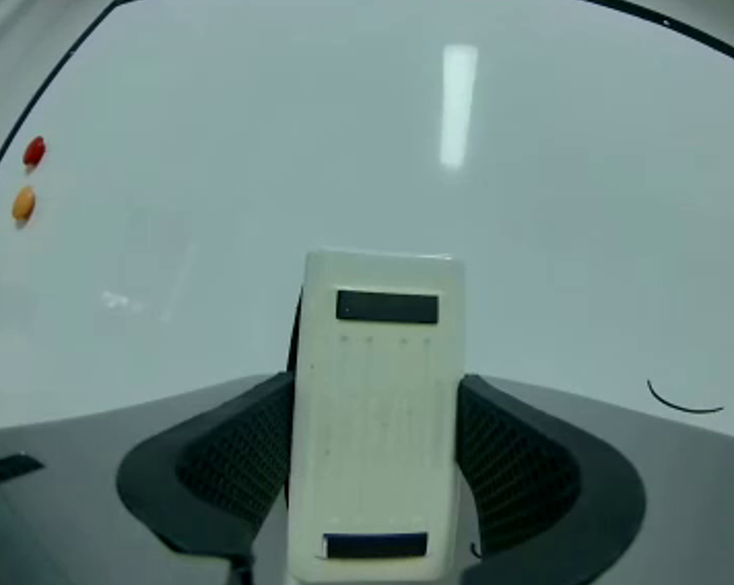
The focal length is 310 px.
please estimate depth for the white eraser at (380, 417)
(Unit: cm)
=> 9.3 cm
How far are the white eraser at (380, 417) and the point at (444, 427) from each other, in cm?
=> 2.0 cm
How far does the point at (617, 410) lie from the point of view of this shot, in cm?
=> 11.5 cm
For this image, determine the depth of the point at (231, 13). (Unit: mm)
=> 186 mm
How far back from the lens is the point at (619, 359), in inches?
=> 4.4 in
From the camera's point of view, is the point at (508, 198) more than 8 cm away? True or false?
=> true
